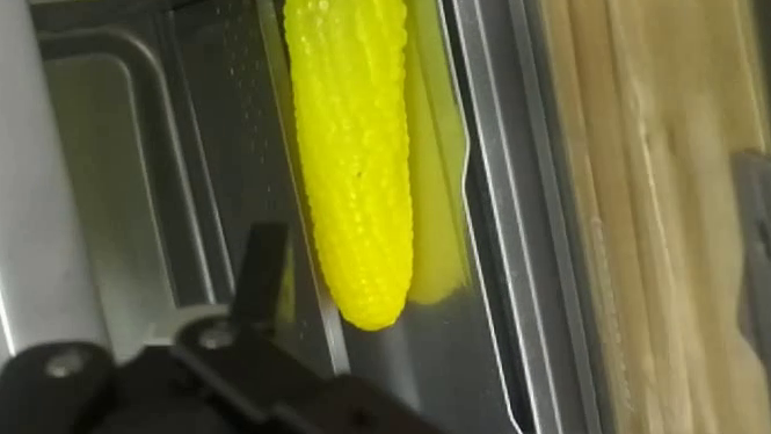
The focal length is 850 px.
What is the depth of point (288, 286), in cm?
14.1
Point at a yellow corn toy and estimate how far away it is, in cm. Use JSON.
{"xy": [342, 5], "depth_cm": 32.4}
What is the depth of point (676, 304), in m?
0.342
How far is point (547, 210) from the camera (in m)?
0.315
